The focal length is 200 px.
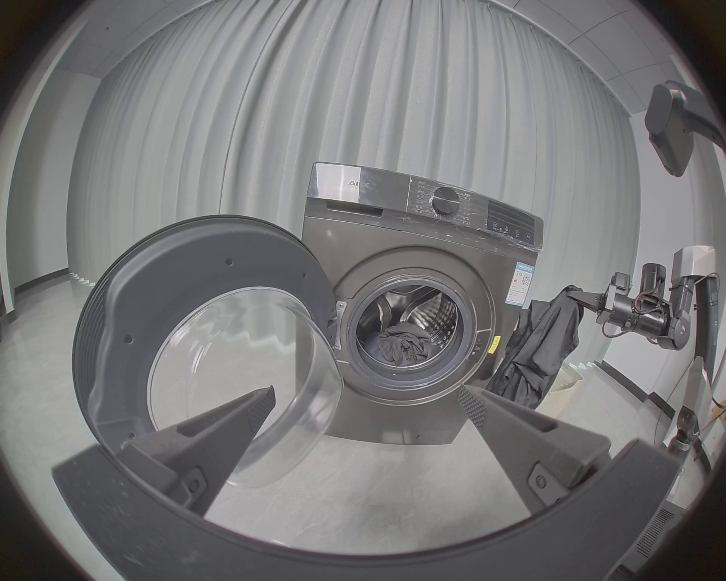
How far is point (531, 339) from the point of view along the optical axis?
315 mm

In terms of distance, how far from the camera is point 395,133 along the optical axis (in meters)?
0.792

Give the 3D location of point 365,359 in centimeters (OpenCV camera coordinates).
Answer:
(1.0, 20.7, 56.8)

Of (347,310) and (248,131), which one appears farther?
(248,131)

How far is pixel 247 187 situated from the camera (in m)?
0.861

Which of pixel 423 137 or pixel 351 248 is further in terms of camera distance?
pixel 423 137

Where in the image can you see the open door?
(204,333)

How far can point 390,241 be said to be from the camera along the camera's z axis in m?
0.418

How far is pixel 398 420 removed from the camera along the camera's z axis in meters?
0.565

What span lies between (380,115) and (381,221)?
2.569ft

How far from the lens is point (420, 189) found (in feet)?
1.256

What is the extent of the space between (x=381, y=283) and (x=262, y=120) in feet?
3.478

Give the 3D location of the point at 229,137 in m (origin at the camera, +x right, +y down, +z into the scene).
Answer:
(-0.695, -0.803, 0.743)

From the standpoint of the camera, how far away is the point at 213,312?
18.6 centimetres

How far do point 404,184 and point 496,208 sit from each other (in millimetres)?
228

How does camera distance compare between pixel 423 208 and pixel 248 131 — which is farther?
pixel 248 131

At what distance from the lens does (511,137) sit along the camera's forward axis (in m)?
0.755

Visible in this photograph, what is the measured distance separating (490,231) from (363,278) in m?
0.315
